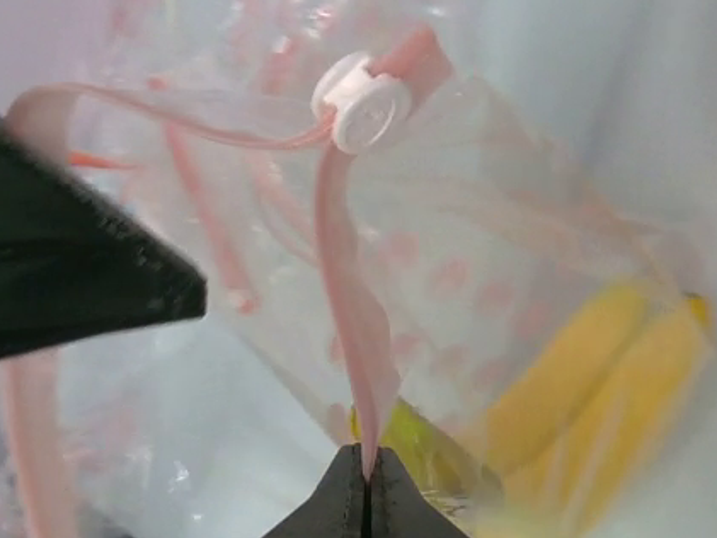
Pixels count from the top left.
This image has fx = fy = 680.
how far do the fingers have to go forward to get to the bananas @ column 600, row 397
0.127 m

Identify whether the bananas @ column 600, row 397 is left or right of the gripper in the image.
Right

